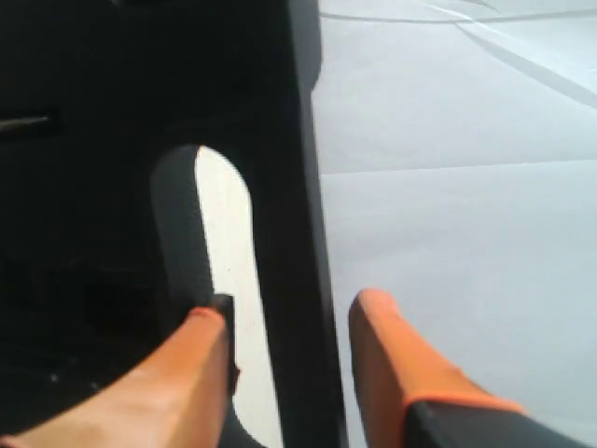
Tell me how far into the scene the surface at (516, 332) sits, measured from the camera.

roughly 0.473 metres

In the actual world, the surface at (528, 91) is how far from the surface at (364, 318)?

roughly 0.423 metres

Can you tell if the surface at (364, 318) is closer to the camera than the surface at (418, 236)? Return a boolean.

true

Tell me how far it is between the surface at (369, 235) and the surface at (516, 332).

roughly 0.183 metres

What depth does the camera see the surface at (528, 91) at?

roughly 0.451 metres

